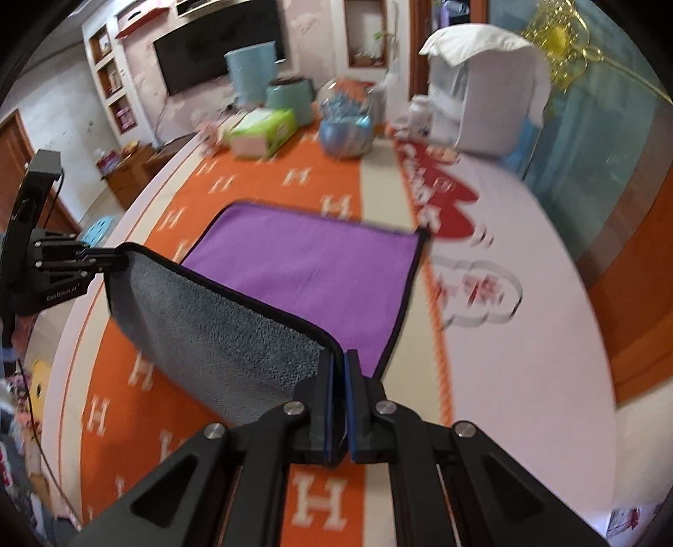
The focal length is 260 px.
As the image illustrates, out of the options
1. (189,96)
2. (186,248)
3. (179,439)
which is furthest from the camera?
(189,96)

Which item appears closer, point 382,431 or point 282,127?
point 382,431

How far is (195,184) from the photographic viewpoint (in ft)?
1.470

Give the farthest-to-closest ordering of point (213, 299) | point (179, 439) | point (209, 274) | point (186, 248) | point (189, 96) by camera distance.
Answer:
1. point (189, 96)
2. point (186, 248)
3. point (209, 274)
4. point (179, 439)
5. point (213, 299)

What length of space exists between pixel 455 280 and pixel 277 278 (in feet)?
0.663

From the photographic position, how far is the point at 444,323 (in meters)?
0.246

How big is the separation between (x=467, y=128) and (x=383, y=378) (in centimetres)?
48.5

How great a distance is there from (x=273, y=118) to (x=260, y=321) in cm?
49.6

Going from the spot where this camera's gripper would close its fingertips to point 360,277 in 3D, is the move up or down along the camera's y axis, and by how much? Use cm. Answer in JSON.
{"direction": "up", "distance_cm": 4.8}

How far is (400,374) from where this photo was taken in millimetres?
221

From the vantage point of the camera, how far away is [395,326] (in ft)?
0.796

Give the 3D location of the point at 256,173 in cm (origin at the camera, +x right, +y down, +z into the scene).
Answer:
(-15.3, -21.8, 43.5)

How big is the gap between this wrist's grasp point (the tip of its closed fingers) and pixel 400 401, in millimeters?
113

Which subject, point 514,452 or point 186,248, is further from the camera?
point 186,248

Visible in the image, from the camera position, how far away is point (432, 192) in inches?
14.44

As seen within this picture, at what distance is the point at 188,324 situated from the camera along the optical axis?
0.173m

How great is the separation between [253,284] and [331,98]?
0.355 meters

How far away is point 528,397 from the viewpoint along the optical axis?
0.189 metres

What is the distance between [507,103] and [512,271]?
352 millimetres

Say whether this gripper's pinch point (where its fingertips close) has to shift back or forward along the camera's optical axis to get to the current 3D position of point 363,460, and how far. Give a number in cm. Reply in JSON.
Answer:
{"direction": "back", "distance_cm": 6.4}

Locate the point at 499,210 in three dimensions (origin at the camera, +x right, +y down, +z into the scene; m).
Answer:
(0.261, -0.126, 0.342)

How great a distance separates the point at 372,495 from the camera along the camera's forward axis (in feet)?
0.527

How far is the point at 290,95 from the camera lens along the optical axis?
0.470 meters

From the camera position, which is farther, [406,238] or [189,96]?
[189,96]

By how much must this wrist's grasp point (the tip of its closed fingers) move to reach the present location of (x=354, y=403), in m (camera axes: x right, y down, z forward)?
(0.005, 0.003, -0.046)

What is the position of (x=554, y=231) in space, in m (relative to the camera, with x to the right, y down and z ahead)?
(0.371, -0.099, 0.316)
